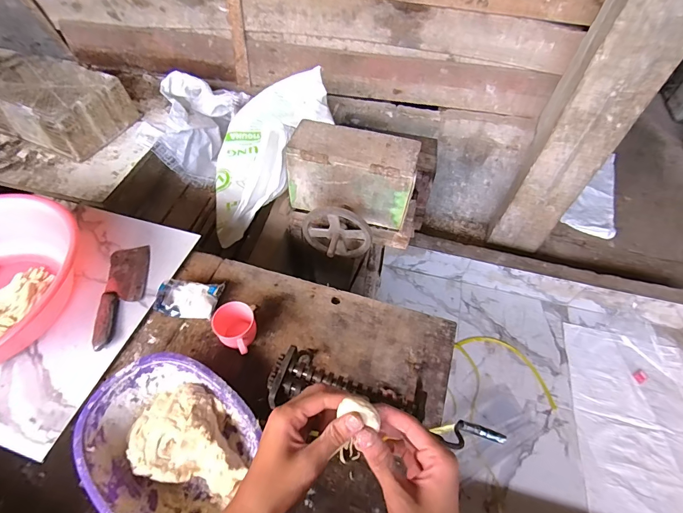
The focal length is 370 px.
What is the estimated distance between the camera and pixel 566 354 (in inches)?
64.01

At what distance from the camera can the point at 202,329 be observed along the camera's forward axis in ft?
2.437

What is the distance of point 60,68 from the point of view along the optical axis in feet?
5.115

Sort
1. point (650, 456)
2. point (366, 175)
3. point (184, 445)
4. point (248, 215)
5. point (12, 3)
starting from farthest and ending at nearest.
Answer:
point (12, 3) > point (650, 456) > point (248, 215) > point (366, 175) > point (184, 445)

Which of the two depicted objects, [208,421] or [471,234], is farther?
[471,234]

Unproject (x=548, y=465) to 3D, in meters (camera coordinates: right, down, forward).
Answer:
(0.761, 0.767, 1.357)

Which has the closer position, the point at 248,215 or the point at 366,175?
the point at 366,175

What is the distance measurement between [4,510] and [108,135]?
1.342 metres

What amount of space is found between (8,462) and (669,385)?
101.51 inches

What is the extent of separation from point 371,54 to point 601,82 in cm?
85.1

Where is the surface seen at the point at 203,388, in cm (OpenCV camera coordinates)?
(-23.4, 22.3, 62.9)

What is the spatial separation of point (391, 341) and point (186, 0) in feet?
5.391

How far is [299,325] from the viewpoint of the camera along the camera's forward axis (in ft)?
2.463

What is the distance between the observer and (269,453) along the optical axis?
322mm

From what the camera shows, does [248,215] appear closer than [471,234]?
Yes

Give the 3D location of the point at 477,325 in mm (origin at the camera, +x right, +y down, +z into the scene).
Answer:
(622, 315, 1688)

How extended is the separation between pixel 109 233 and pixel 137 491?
57.6 centimetres

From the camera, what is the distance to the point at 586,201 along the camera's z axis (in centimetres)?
226.6

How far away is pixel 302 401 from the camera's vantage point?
1.133 ft

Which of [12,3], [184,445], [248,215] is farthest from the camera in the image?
[12,3]

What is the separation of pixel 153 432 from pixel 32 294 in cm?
42.9

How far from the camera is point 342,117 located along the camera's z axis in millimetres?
1683

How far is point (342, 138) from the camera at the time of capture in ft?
3.323
